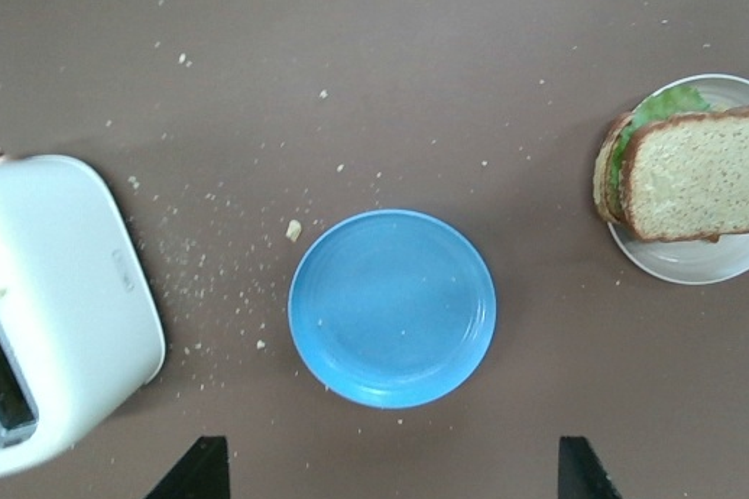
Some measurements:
What's the vertical misalignment between the gripper heading and the sandwich, seen in the wrist cam? Answer: up by 9.5 cm
How far is the white toaster in front of your fingers, counting only the gripper's forward direction? Answer: approximately 23.7 cm
How far ahead of the fingertips is the blue plate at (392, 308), measured along the gripper's pointing direction? Answer: approximately 38.7 cm
Relative to my gripper, is the blue plate on the left or the right? Answer: left
Quick one: lateral offset from the jaws to the white toaster? Answer: left by 25.6 cm
Should the hand be moved left or right to match up with the sandwich? Answer: right
